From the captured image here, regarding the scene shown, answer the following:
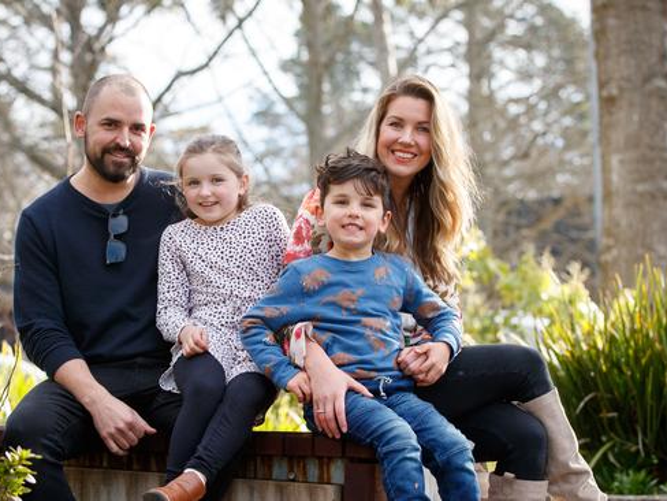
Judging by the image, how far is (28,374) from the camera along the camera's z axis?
6.19 metres

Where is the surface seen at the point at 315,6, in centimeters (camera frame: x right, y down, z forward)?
(-24, -323, 1521)

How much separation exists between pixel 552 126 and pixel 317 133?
8.04 meters

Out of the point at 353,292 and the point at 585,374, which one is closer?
the point at 353,292

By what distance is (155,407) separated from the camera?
3.79 meters

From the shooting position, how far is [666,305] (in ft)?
19.2

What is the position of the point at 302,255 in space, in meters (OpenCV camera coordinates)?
(-0.10, 0.02, 3.78)

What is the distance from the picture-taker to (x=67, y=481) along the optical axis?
152 inches

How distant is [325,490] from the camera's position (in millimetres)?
3482

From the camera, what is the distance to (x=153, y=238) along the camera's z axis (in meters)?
4.03

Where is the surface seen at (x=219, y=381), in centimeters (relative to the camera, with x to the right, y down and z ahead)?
(-35, 40, 352)

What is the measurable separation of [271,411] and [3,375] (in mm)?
1572

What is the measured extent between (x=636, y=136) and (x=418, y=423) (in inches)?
225

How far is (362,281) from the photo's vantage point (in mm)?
3616

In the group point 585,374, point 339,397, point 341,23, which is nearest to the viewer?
point 339,397

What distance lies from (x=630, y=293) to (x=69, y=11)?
229 inches

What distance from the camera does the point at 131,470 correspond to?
3848mm

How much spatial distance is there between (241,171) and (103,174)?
1.66 ft

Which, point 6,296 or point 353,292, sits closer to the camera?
point 353,292

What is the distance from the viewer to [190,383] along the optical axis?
350cm

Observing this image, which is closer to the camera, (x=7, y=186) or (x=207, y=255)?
(x=207, y=255)

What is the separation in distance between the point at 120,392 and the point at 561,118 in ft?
62.5

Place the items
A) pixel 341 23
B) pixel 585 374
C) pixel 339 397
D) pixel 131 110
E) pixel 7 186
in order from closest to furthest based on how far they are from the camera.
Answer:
1. pixel 339 397
2. pixel 131 110
3. pixel 585 374
4. pixel 7 186
5. pixel 341 23
